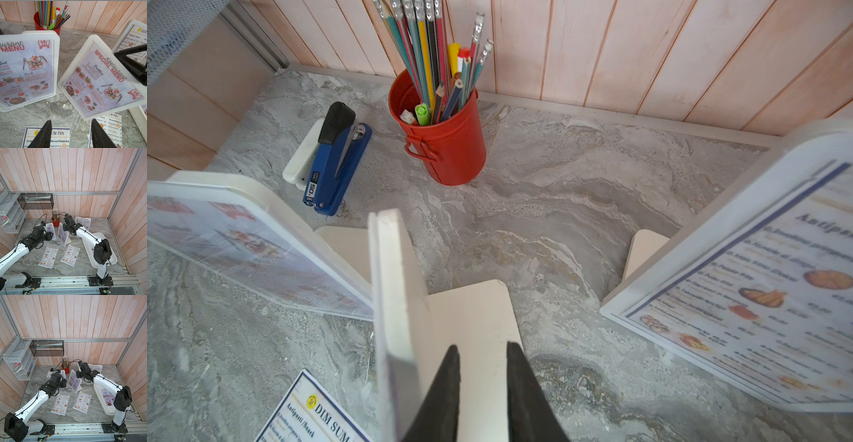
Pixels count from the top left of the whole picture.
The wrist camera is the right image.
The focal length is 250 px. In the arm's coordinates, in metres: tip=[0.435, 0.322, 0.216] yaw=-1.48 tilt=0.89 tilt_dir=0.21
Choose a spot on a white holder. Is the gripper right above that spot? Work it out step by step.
White holder: pixel (261, 196)
Spot straight below the gripper: (514, 344)
Gap right in the picture ≈ -0.124 m
Gap up in the picture ≈ 0.071 m
Picture right, in the arm's axes = (cos(yaw), sin(yaw)) = (cos(-1.48), sin(-1.48)) = (0.091, -0.996)
Picture up, in the arm's axes = (-sin(yaw), cos(yaw)) = (0.996, 0.091)
Move = gap right × picture right + gap up × picture up = -0.124 × (0.091, -0.996) + 0.071 × (0.996, 0.091) = (0.059, 0.130) m
New position = tip + move = (0.435, 0.322) + (0.059, 0.130) = (0.494, 0.452) m
Distance to move = √(0.059² + 0.130²) = 0.143 m
Lined up (within 0.02 m)? 0.143 ≥ 0.02, so no
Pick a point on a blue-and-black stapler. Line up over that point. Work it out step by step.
Blue-and-black stapler: pixel (335, 164)
Spot straight below the gripper: (514, 344)
Gap right in the picture ≈ -0.248 m
Gap up in the picture ≈ 0.218 m
Picture right, in the arm's axes = (cos(yaw), sin(yaw)) = (cos(-1.48), sin(-1.48)) = (0.091, -0.996)
Picture up, in the arm's axes = (-sin(yaw), cos(yaw)) = (0.996, 0.091)
Move = gap right × picture right + gap up × picture up = -0.248 × (0.091, -0.996) + 0.218 × (0.996, 0.091) = (0.195, 0.267) m
New position = tip + move = (0.435, 0.322) + (0.195, 0.267) = (0.630, 0.589) m
Distance to move = √(0.195² + 0.267²) = 0.331 m
Lined up to begin with (within 0.02 m)? 0.331 ≥ 0.02, so no
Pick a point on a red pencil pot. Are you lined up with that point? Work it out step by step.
Red pencil pot: pixel (449, 150)
Spot straight below the gripper: (514, 344)
Gap right in the picture ≈ -0.063 m
Gap up in the picture ≈ 0.189 m
Picture right, in the arm's axes = (cos(yaw), sin(yaw)) = (cos(-1.48), sin(-1.48)) = (0.091, -0.996)
Picture up, in the arm's axes = (-sin(yaw), cos(yaw)) = (0.996, 0.091)
Move = gap right × picture right + gap up × picture up = -0.063 × (0.091, -0.996) + 0.189 × (0.996, 0.091) = (0.183, 0.080) m
New position = tip + move = (0.435, 0.322) + (0.183, 0.080) = (0.618, 0.402) m
Distance to move = √(0.183² + 0.080²) = 0.200 m
Lined up (within 0.02 m)? 0.200 ≥ 0.02, so no
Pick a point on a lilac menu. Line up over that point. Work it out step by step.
Lilac menu: pixel (234, 248)
Spot straight below the gripper: (514, 344)
Gap right in the picture ≈ -0.197 m
Gap up in the picture ≈ 0.061 m
Picture right, in the arm's axes = (cos(yaw), sin(yaw)) = (cos(-1.48), sin(-1.48)) = (0.091, -0.996)
Picture up, in the arm's axes = (-sin(yaw), cos(yaw)) = (0.996, 0.091)
Move = gap right × picture right + gap up × picture up = -0.197 × (0.091, -0.996) + 0.061 × (0.996, 0.091) = (0.043, 0.202) m
New position = tip + move = (0.435, 0.322) + (0.043, 0.202) = (0.478, 0.524) m
Distance to move = √(0.043² + 0.202²) = 0.207 m
Lined up to begin with (within 0.02 m)? 0.207 ≥ 0.02, so no
